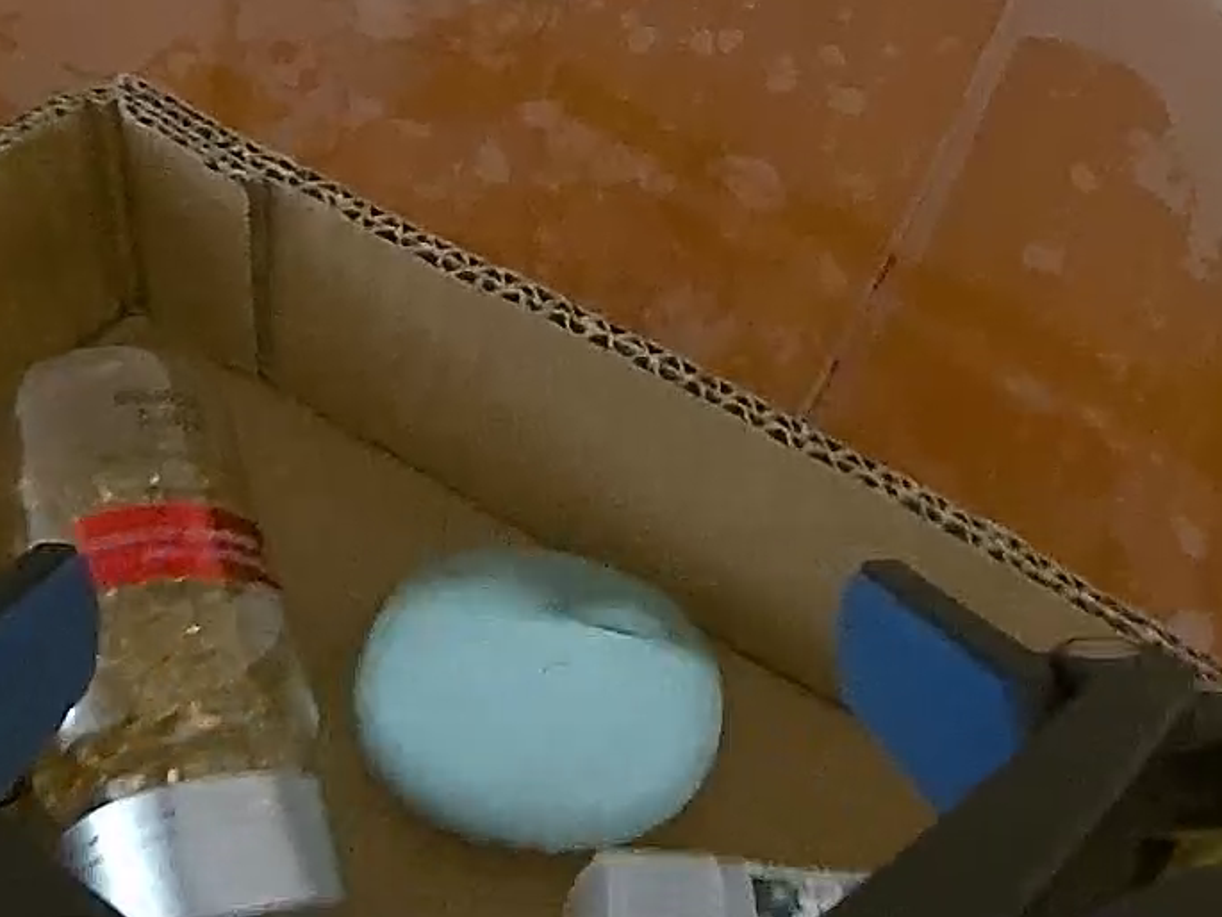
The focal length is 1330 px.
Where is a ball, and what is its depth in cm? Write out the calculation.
Location: (541, 696)
Opposite edges: (357, 664), (719, 737)
Apparent size = √((719 − 357)² + (737 − 664)²) = 369 px
Actual size ≈ 5.9 cm
Depth = focal length × actual size / apparent size = 1330 × 5.9 / 369 = 21.3 cm
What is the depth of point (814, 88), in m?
0.35
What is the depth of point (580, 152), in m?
0.33
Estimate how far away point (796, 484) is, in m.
0.19
